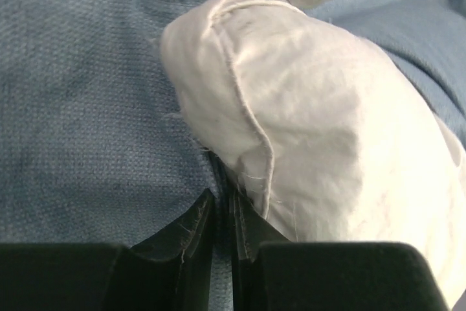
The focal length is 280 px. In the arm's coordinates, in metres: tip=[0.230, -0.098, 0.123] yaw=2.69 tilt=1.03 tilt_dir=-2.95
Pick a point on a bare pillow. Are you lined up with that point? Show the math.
Bare pillow: at (349, 130)
Going straight down, the gripper lands at: (224, 194)
Error right in the image ~ 0.002 m
Error up in the image ~ 0.043 m
Image right, in the arm's axes = (cos(yaw), sin(yaw)) = (cos(2.69), sin(2.69)) = (-0.900, 0.436)
Image up, in the arm's axes = (-sin(yaw), cos(yaw)) = (-0.436, -0.900)
Move = error right * image right + error up * image up = 0.002 * (-0.900, 0.436) + 0.043 * (-0.436, -0.900) = (-0.021, -0.038) m
Target = tip + move = (0.230, -0.098) + (-0.021, -0.038) = (0.209, -0.136) m
Length of the move = sqrt((-0.021)**2 + (-0.038)**2) = 0.043 m
Lined up (within 0.02 m)? 0.043 >= 0.02, so no
